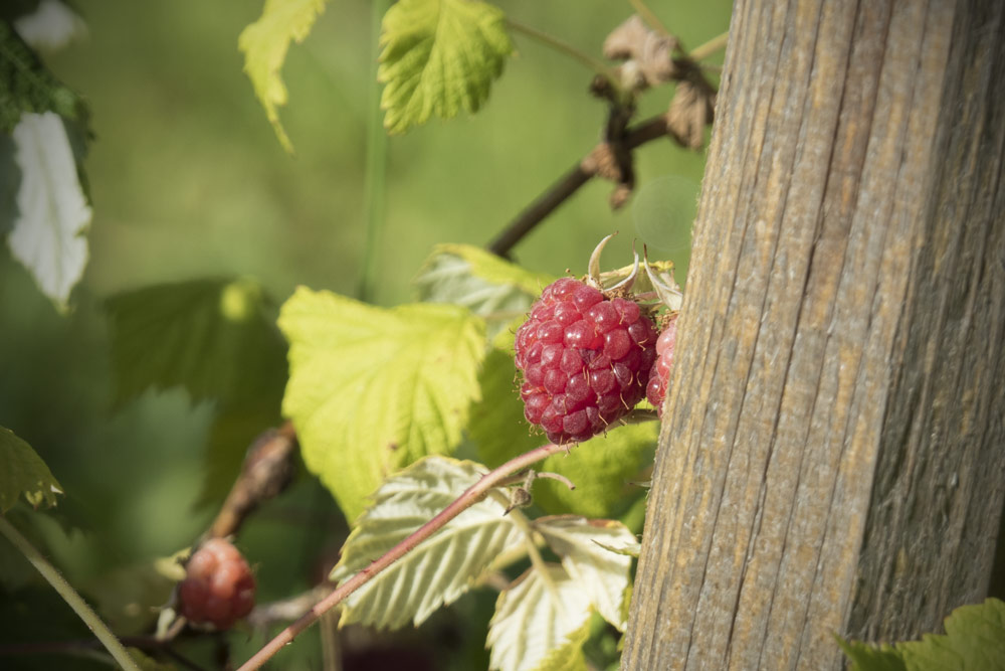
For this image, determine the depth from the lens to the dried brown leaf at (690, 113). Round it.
Depth: 21 cm.
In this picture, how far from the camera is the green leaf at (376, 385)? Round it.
19 cm or so.
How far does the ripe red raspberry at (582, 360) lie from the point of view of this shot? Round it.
Estimated at 15 cm.
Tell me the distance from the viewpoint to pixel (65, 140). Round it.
I'd say 20 cm.
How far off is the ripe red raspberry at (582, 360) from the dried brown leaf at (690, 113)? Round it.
Roughly 8 cm.
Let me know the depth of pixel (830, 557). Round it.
About 13 cm.
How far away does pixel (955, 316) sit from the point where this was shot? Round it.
The depth is 12 cm.
